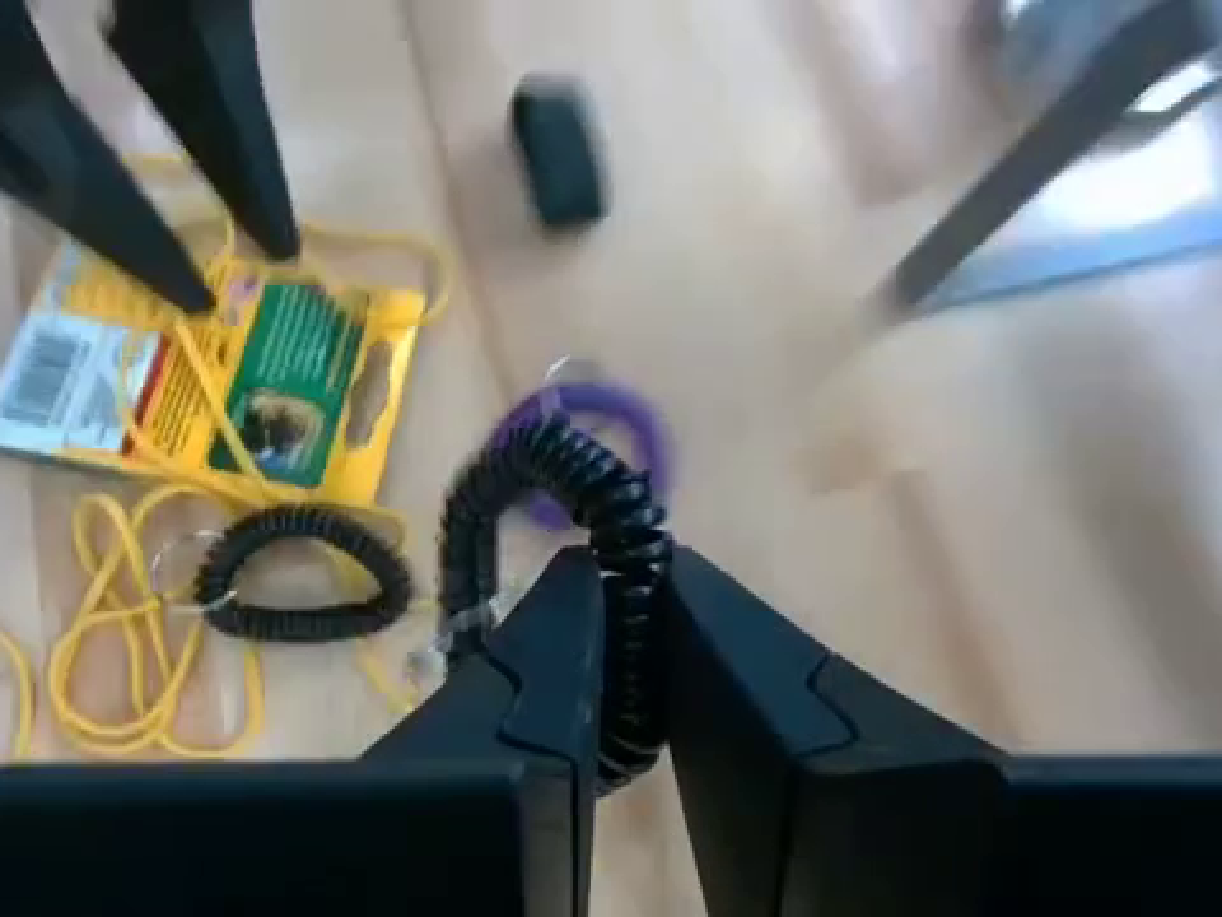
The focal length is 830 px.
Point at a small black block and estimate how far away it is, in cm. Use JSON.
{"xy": [558, 149], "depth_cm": 26.2}
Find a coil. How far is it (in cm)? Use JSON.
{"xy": [627, 612], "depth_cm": 9.6}
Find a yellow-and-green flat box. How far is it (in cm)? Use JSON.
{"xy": [210, 380], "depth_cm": 23.9}
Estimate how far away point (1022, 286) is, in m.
0.28
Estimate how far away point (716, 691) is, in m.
0.08
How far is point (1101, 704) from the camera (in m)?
0.24
